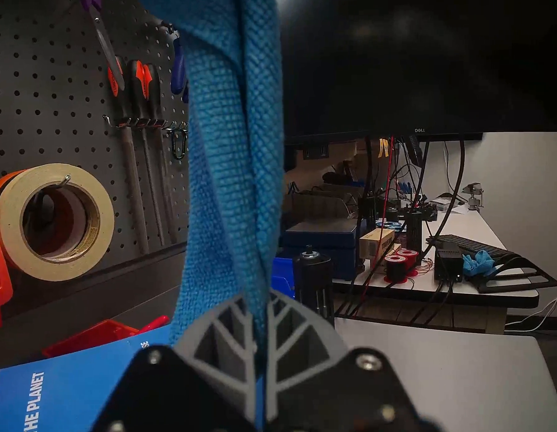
Question: The spot at column 498, row 197 and the spot at column 175, row 189: which of them is farther from the lens?
Answer: spot at column 498, row 197

Question: distance camera the spot at column 417, row 47
In cm, please. Number only.
Answer: 41.3

Question: camera to the spot at column 439, row 7 distance pls
In cm, please. Number only.
Answer: 39.5

